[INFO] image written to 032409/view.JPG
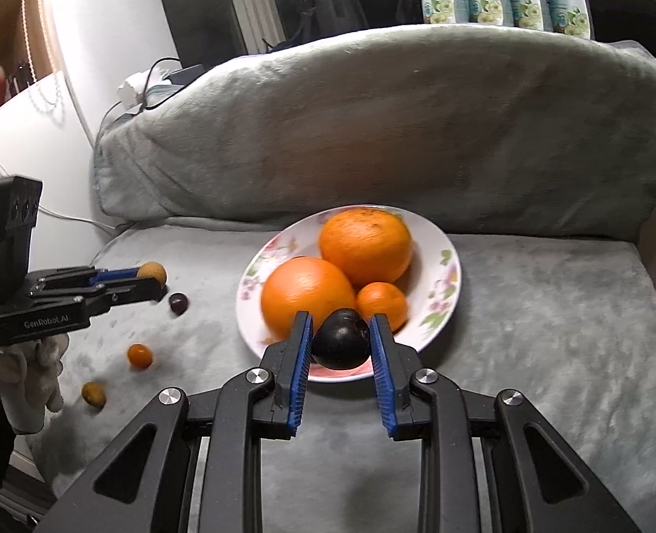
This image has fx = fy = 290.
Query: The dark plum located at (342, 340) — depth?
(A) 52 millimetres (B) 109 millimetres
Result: (B)
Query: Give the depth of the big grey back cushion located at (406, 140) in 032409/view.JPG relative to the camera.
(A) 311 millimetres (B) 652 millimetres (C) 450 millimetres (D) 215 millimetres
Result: (D)
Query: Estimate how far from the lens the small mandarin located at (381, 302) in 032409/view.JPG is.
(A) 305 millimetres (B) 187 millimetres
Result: (B)
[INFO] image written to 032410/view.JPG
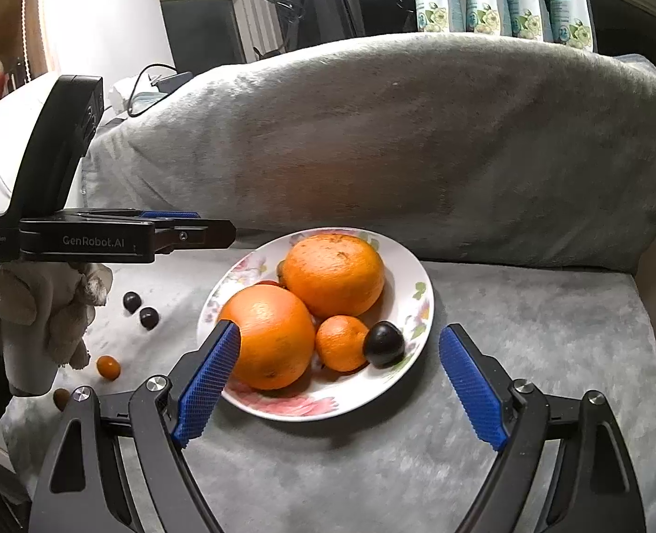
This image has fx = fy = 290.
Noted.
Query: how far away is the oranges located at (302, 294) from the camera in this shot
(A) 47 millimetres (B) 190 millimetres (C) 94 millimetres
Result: (B)
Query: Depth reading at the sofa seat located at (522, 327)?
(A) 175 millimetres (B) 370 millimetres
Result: (A)
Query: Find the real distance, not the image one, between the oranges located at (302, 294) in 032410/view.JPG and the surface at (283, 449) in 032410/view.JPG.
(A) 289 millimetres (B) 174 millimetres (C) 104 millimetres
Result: (C)
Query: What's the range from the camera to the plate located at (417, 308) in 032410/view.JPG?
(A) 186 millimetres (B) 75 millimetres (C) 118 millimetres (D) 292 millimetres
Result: (A)
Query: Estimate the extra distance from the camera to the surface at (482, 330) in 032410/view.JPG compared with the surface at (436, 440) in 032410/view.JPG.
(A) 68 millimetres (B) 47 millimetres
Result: (B)
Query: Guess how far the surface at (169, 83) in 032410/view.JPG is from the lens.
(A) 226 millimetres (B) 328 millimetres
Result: (B)
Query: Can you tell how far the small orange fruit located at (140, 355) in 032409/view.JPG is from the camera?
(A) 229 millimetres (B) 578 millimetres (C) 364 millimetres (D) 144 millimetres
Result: (A)
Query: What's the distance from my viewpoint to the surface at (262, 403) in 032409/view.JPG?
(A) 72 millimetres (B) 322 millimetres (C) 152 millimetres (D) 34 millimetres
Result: (A)
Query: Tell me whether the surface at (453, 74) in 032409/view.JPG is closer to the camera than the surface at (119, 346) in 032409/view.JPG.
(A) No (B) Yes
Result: (B)
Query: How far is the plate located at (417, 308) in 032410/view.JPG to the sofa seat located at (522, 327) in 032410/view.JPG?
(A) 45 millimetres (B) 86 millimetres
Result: (B)
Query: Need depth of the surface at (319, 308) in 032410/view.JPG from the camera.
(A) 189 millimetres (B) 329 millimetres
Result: (A)
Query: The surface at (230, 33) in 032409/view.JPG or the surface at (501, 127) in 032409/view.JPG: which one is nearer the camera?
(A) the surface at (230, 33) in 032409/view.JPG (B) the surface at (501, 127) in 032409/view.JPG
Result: (B)
